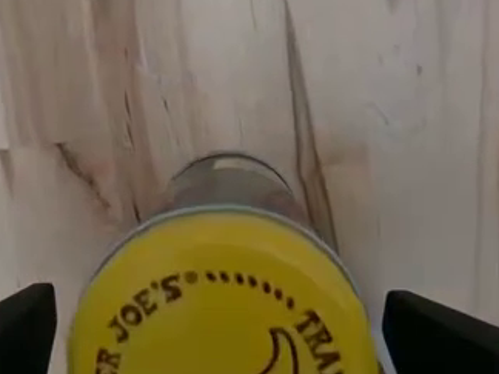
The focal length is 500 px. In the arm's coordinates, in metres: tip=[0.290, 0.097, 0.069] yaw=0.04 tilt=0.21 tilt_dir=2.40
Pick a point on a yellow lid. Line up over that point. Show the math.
Yellow lid: at (224, 373)
Going straight down, the gripper lands at: (224, 308)
Offset right in the image: about 0.002 m
Offset up in the image: about 0.003 m
Image right, in the arm's axes = (cos(yaw), sin(yaw)) = (cos(0.04), sin(0.04)) = (0.999, 0.040)
Image up, in the arm's axes = (-sin(yaw), cos(yaw)) = (-0.040, 0.999)
Move = offset right * image right + offset up * image up = 0.002 * (0.999, 0.040) + 0.003 * (-0.040, 0.999) = (0.002, 0.003) m
Target = tip + move = (0.290, 0.097) + (0.002, 0.003) = (0.292, 0.100) m
Distance to move = sqrt(0.002^2 + 0.003^2) = 0.004 m
Lined up before moving (within 0.02 m)? 0.004 < 0.02, so yes
